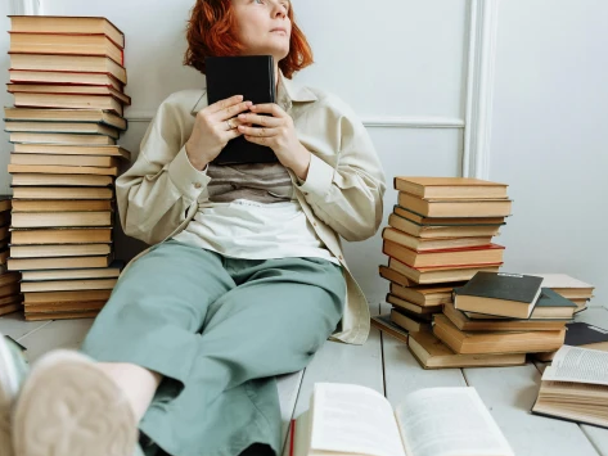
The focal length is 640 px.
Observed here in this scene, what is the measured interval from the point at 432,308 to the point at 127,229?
0.87 meters

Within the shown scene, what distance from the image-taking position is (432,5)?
2.06m

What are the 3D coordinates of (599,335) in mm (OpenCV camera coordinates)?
(771, 281, 1601)

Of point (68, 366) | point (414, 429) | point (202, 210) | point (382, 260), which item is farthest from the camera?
point (382, 260)

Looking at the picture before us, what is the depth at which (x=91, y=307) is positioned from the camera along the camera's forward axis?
2.02 m

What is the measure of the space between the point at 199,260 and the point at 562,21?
139cm

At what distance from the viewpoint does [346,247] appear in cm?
217

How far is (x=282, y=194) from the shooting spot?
1.78 metres

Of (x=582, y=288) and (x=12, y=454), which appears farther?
(x=582, y=288)

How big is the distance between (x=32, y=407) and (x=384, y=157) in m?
1.60

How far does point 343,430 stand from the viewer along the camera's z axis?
3.26ft

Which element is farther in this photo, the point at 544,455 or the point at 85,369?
the point at 544,455

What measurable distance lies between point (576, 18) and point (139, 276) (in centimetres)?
158

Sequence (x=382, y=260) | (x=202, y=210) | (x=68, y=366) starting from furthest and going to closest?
(x=382, y=260) → (x=202, y=210) → (x=68, y=366)

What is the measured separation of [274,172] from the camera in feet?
5.86

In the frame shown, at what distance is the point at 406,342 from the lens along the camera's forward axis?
175 cm

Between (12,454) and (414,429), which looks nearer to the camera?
(12,454)

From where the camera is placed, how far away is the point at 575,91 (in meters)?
2.05

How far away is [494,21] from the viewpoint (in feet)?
6.71

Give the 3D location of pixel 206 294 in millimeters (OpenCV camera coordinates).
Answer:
(-214, 149, 1443)

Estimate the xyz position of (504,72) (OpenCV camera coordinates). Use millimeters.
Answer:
(654, -506, 2070)

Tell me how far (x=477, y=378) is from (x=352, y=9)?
4.06 ft

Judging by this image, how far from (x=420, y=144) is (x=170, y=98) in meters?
0.80
